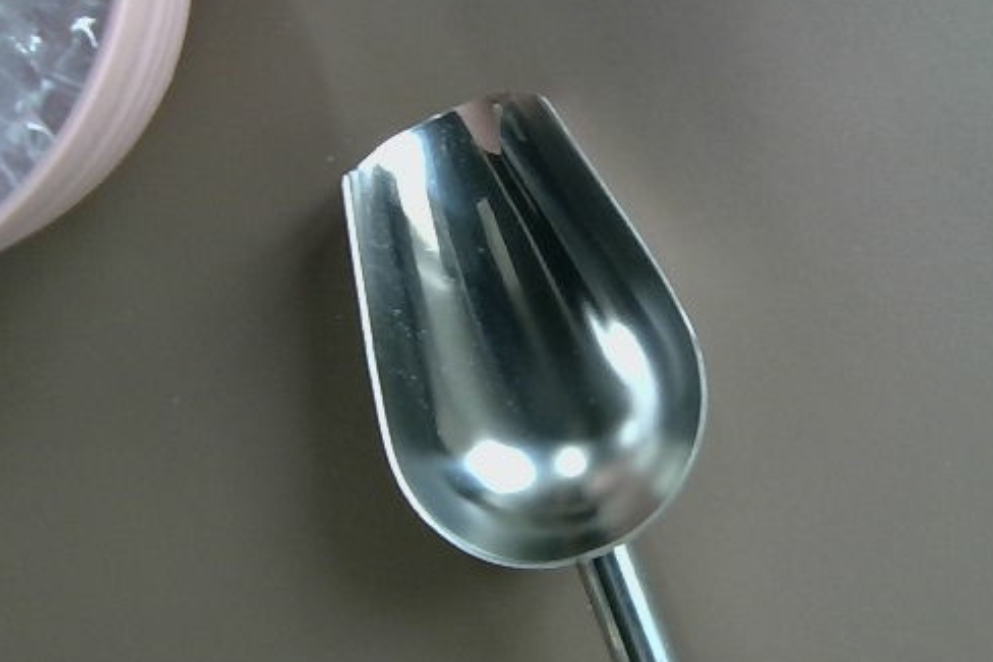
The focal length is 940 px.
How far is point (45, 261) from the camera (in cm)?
32.8
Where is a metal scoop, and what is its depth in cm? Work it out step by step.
Position in the image: (538, 367)
Endpoints: (396, 479), (702, 421)
Span in the image = √((702 - 396)² + (479 - 421)²) = 311 px
Actual span ≈ 9.4 cm
Depth = focal length × actual span / span in the image = 940 × 9.4 / 311 = 28.4 cm
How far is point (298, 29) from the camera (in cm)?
31.5
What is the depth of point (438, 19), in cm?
31.1
